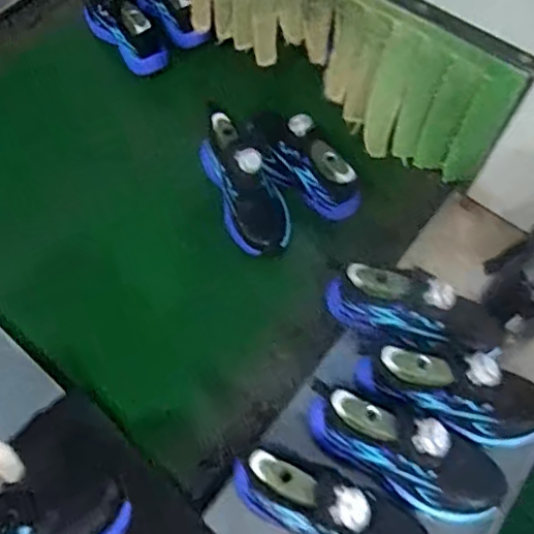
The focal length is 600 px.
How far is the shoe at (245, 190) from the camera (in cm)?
79.2
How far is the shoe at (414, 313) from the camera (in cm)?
68.1
